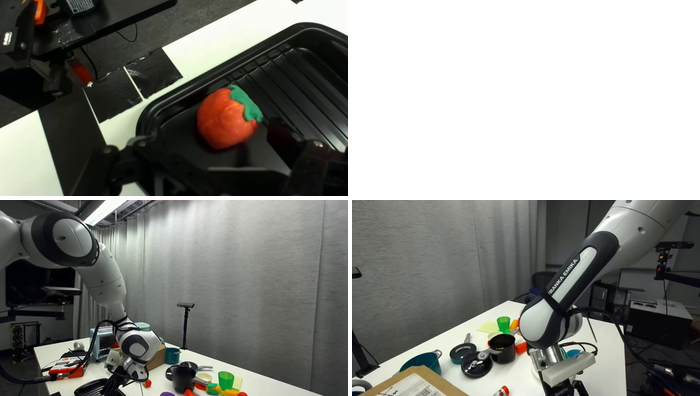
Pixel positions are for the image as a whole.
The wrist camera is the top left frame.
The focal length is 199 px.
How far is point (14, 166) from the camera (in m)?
0.189
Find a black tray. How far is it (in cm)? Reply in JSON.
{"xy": [293, 73], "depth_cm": 22.2}
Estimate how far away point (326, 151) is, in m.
0.109
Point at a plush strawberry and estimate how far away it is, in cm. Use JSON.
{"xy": [227, 119], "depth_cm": 15.9}
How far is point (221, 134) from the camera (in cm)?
16.5
